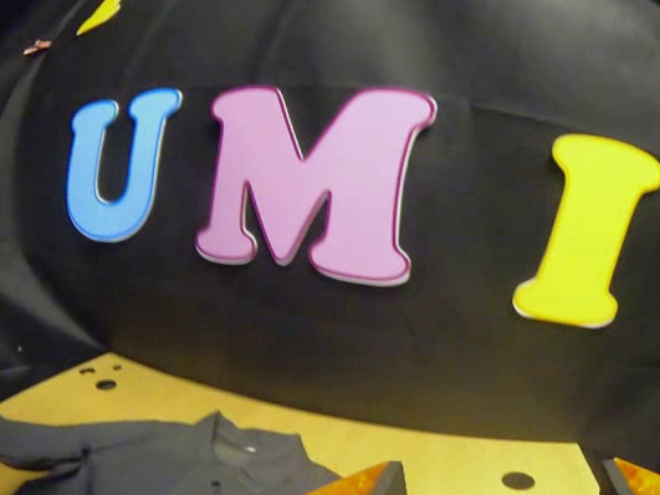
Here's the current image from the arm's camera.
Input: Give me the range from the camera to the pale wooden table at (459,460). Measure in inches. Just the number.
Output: 21.3
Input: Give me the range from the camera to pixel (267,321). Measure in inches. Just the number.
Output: 26.6
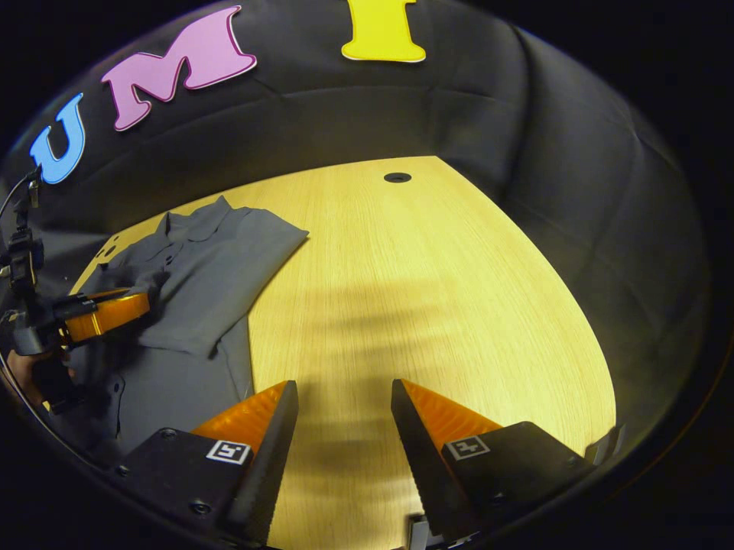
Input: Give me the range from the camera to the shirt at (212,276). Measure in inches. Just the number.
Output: 10.7
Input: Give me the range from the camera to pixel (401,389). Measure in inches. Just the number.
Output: 5.1
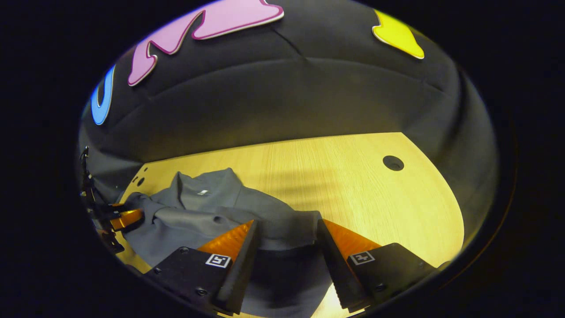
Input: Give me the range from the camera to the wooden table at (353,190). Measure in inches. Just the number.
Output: 9.0
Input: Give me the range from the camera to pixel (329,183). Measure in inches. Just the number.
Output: 9.9
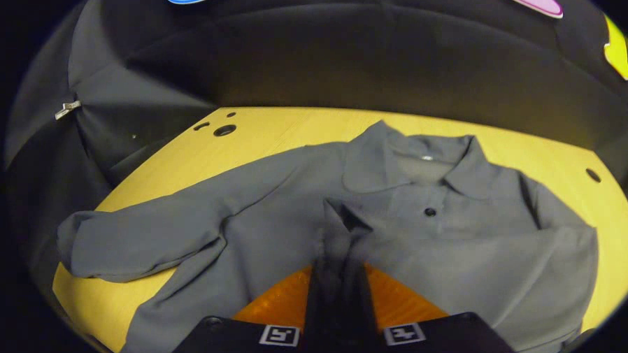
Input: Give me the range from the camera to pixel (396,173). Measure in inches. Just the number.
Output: 11.2
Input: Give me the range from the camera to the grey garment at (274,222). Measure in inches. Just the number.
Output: 9.5
